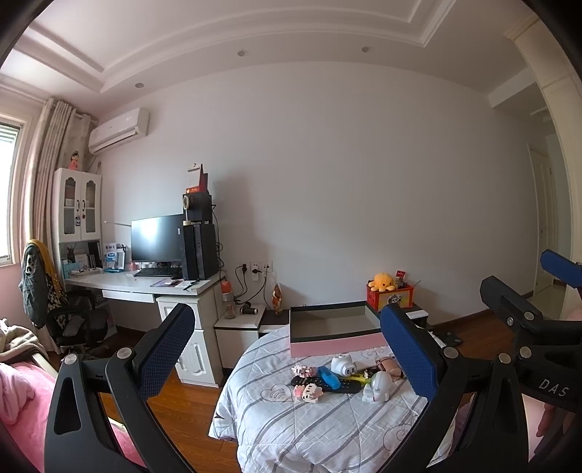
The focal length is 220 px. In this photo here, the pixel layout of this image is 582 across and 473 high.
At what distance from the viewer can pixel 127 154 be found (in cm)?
173.6

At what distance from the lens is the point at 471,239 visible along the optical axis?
158.0 centimetres

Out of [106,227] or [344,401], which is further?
[106,227]

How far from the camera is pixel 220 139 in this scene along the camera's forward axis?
5.493ft

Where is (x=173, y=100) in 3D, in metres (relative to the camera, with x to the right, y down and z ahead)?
(-1.096, -1.364, 1.690)

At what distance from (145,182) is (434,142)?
2674 millimetres

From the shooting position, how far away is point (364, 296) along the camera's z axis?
165.0 centimetres

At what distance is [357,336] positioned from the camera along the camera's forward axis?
524mm

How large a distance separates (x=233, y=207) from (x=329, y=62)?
1643 millimetres

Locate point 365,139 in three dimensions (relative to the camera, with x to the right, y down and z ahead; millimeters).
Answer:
(646, -811, 1612)

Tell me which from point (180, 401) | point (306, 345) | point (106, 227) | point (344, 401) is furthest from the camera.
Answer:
point (106, 227)

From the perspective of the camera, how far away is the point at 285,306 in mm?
1682

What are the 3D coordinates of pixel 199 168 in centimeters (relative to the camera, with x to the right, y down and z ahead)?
(-60.5, -49.8, 143.9)

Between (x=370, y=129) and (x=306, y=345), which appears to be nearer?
(x=306, y=345)

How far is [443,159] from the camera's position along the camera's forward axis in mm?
1576

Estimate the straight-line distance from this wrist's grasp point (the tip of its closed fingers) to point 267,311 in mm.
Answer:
1599

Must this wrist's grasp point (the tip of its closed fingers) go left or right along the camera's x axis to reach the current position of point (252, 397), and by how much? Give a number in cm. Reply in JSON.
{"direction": "left", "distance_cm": 6.5}

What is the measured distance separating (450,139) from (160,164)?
2733 millimetres

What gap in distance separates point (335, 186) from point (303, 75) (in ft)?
3.581

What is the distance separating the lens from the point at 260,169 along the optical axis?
1661 mm

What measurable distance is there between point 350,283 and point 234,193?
112.9 cm

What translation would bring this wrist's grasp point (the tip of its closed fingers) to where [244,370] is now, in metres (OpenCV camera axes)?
(-0.099, 0.282, 0.338)

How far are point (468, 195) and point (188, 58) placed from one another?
2834mm

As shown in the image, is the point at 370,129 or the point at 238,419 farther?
the point at 370,129

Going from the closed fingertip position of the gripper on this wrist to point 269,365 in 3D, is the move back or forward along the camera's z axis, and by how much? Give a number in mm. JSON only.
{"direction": "forward", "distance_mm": 356}

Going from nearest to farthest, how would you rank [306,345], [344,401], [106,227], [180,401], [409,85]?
[344,401] → [306,345] → [180,401] → [409,85] → [106,227]

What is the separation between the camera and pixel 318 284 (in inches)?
65.52
